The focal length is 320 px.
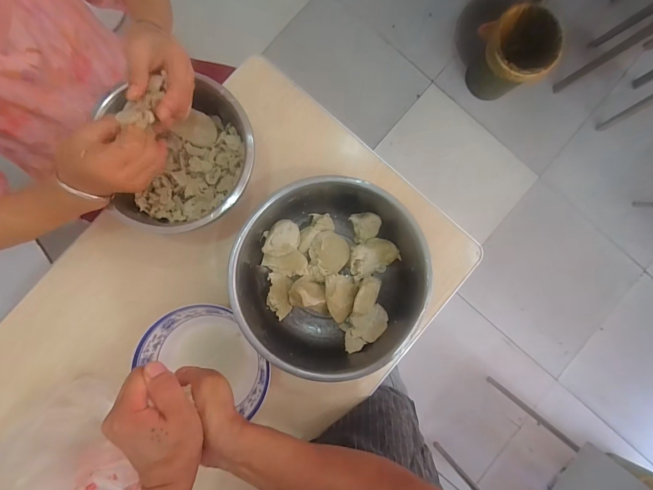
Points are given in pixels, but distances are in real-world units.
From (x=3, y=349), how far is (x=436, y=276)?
0.734 m

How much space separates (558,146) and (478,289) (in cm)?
71.2

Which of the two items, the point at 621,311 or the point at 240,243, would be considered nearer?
the point at 240,243

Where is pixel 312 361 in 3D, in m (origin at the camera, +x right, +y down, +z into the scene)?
(-0.024, 0.190, 0.520)

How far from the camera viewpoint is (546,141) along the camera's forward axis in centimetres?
133.2

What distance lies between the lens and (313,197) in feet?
1.688

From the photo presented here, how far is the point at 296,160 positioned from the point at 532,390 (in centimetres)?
138.9

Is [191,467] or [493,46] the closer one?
[191,467]

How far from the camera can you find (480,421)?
1.333 metres

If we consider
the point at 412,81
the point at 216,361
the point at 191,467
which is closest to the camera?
the point at 191,467

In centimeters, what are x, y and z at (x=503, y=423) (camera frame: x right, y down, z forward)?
(73.4, 74.3, 132.2)

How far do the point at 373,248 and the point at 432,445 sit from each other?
119.0cm

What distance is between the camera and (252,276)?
0.513 m

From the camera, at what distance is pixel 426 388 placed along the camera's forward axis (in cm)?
137.7

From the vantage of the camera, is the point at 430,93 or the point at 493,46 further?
the point at 430,93

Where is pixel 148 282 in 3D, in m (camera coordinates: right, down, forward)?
(-0.301, 0.063, 0.541)

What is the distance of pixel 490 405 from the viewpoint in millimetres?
1332

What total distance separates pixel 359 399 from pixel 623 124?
1493 millimetres

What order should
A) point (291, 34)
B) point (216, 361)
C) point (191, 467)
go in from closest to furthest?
1. point (191, 467)
2. point (216, 361)
3. point (291, 34)

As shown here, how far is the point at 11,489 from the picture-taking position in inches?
17.14

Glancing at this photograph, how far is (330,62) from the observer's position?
4.568ft

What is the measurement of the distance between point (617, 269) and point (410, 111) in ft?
3.337

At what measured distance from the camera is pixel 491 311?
5.049 ft
